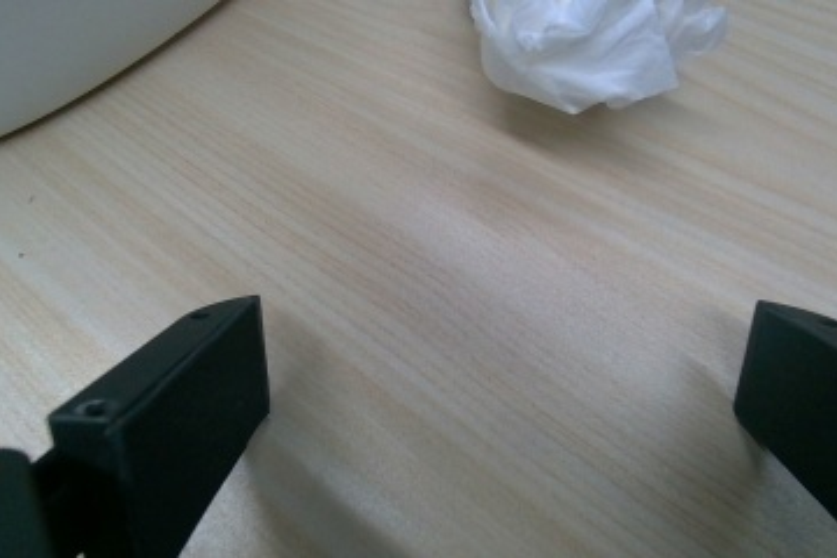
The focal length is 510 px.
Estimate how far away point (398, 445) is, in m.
0.09
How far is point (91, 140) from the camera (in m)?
0.13
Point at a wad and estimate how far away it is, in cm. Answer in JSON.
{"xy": [591, 45], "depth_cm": 9.8}
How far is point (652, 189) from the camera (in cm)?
12.2
